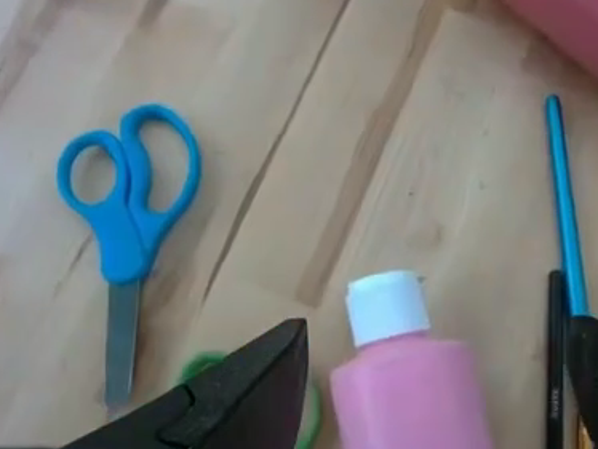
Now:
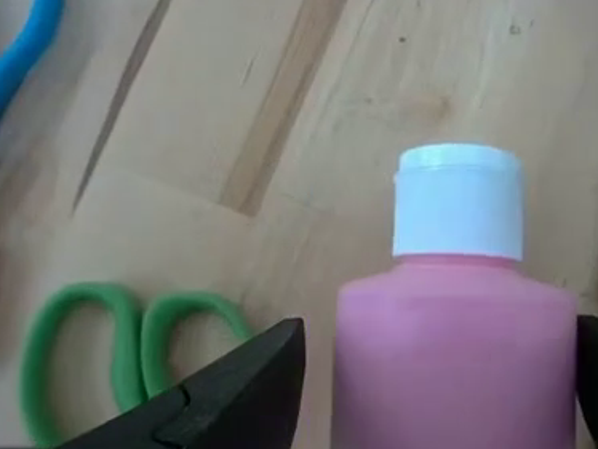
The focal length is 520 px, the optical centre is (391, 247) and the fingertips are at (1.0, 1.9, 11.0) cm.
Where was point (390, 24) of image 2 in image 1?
[403, 183]
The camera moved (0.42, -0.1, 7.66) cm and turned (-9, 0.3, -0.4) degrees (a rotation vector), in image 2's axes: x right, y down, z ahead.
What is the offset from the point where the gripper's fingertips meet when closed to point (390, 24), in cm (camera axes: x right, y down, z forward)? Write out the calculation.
Match in image 1: (403, 183)
Lens distortion: small
Without the rotation = (403, 183) rotated by (9, -0.3, 0.4) degrees = (401, 98)
Shift in y = 98 − 24 = 74 px
Pixels from centre = 98 − 247 = -149 px
Depth = (focal length × move down − pixels from centre × move ahead) ÷ shift = (520 × (-0.1) − (-149) × 7.66) ÷ 74 = (-52 − (-1141.34)) ÷ 74 = 1089.34 ÷ 74 = 14.7 cm
Right of the camera = (x − centre x) × depth ÷ focal length = (390 − 391) × 14.7 ÷ 520 = 0.0 cm
Down from the camera = (y − centre y) × depth ÷ focal length = (24 − 247) × 14.7 ÷ 520 = -6.3 cm
Offset = (right, down, depth) − fingertips = (0.0, -6.3, 14.7) − (1.0, 1.9, 11.0) = (-1.0, -8.2, 3.7) cm
Between the fingers? no
